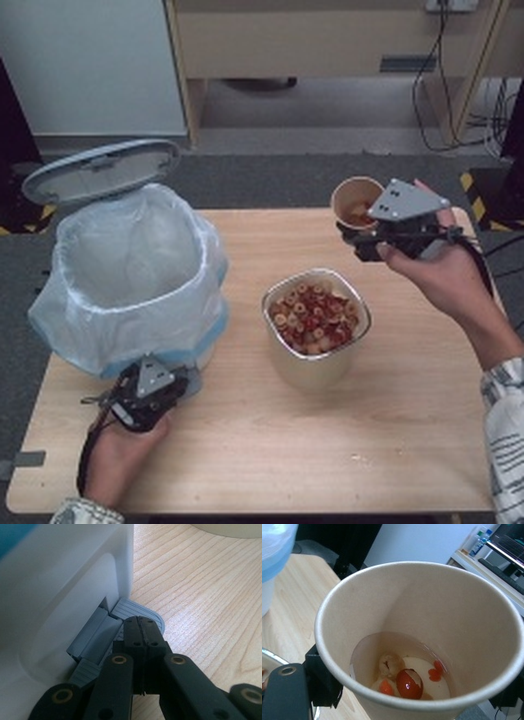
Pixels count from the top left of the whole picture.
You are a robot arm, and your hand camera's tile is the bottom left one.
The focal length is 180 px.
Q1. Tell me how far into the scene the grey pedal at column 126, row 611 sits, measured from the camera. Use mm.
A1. Approximately 116 millimeters

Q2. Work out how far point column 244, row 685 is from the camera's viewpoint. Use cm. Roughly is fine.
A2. Approximately 6 centimeters

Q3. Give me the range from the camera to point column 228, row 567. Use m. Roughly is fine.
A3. Approximately 0.16 meters

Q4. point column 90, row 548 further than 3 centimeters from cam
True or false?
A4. True

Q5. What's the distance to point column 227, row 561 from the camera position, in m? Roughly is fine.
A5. Approximately 0.16 meters

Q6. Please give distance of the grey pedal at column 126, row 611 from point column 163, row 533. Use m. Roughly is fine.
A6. Approximately 0.12 meters

